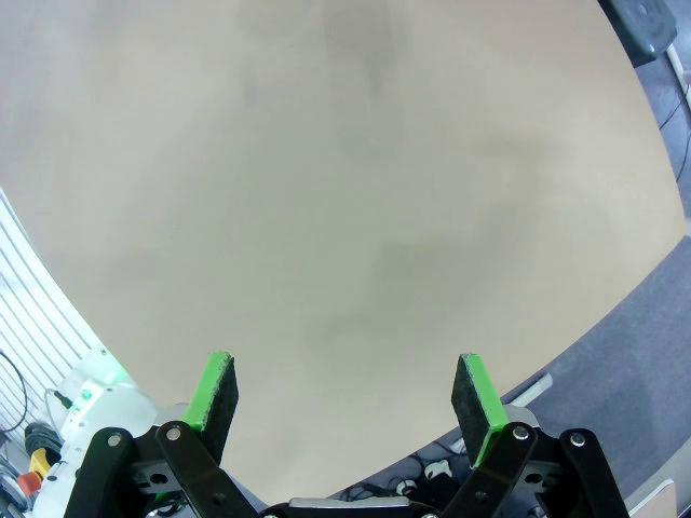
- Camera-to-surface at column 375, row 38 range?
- 10.8 inches.
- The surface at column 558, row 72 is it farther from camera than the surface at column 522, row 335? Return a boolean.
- False
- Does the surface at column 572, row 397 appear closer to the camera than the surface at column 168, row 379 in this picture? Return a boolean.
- False
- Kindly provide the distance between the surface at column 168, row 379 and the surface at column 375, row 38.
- 13.9 inches.
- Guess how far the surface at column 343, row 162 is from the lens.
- 11.8 inches.
